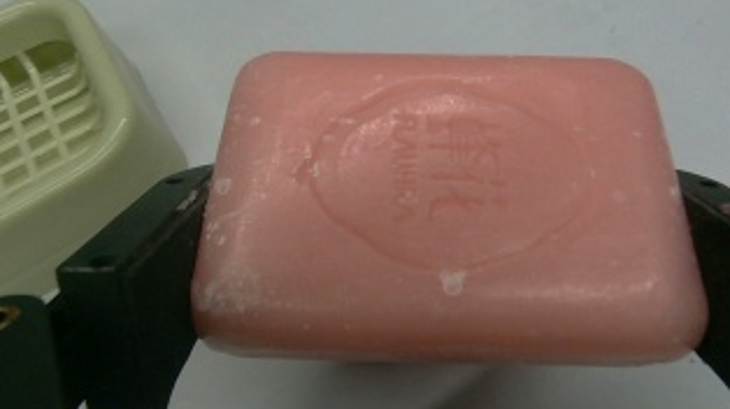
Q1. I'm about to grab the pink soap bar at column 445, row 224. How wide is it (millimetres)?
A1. 48

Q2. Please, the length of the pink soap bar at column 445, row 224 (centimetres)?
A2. 7.1

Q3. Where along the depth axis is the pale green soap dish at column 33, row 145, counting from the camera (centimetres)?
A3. 15.3

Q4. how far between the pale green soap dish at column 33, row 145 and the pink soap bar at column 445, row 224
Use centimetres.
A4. 14.2

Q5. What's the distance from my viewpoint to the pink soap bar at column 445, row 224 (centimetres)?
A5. 7.2

